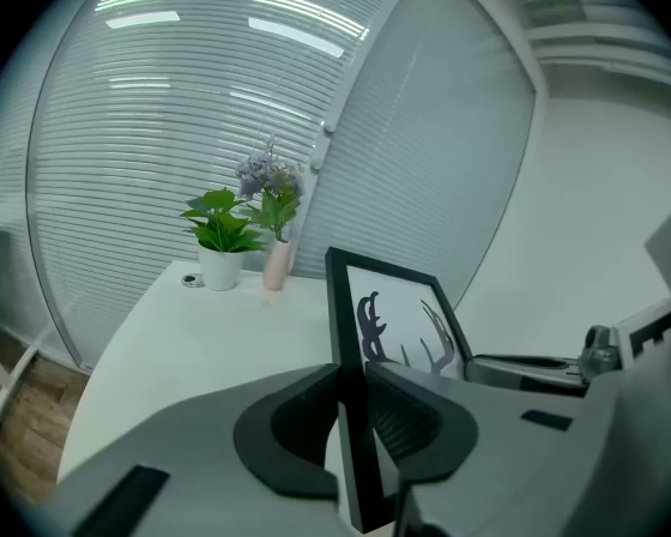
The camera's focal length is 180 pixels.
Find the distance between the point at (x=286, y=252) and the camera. approximately 0.412 m
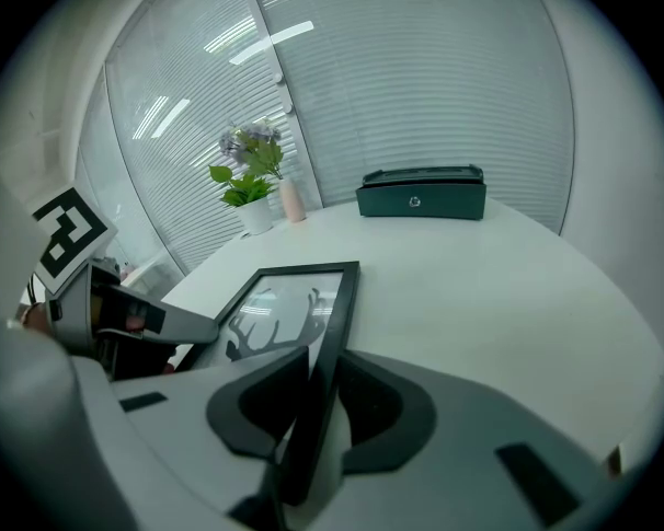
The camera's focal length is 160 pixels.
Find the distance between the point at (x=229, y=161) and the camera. approximately 0.498 m
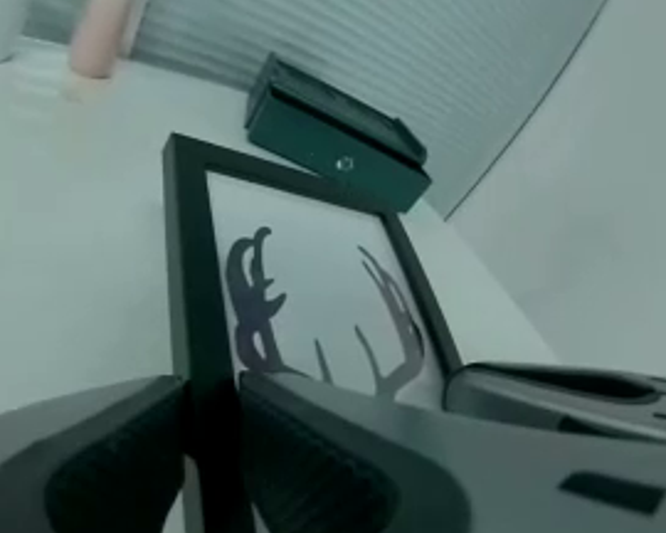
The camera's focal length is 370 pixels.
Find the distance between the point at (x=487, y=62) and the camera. approximately 0.801 m
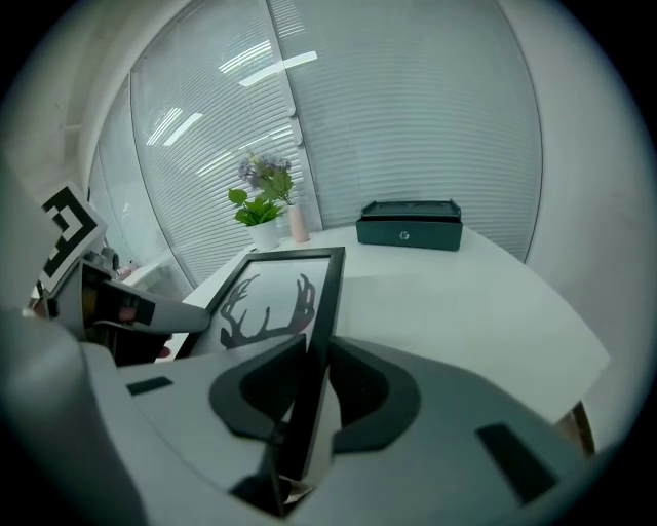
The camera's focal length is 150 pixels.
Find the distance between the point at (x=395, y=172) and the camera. approximately 0.460 m
